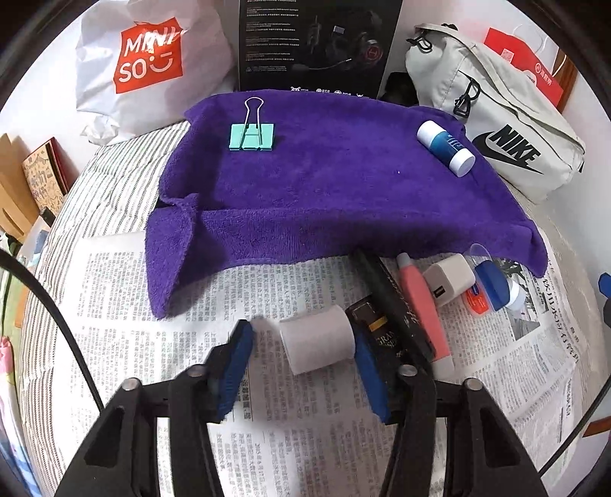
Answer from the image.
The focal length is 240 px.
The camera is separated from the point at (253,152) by 19.9 cm.
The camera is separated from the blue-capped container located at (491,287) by 11.8 cm.
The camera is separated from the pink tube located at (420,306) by 13.1 cm.
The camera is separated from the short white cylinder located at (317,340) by 10.4 cm.
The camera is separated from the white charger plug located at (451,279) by 12.3 cm.
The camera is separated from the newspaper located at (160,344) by 11.5 cm.
